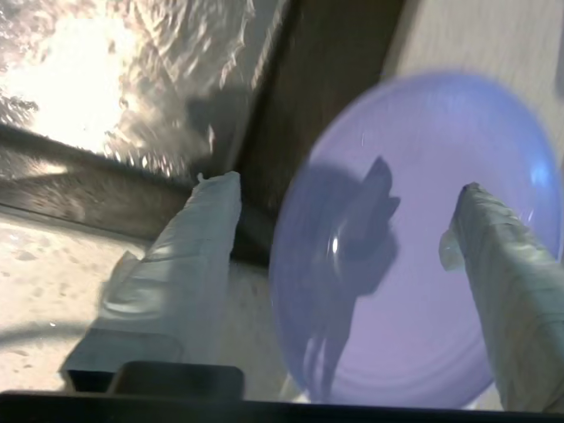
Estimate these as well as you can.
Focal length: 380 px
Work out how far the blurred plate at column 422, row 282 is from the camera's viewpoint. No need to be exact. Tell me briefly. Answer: It's 22 cm away.
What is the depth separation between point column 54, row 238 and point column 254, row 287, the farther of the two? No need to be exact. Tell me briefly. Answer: I'd say 3 cm.
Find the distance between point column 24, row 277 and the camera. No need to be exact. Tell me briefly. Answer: 17 cm from the camera.
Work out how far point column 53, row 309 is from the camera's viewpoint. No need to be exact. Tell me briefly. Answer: Approximately 17 cm.
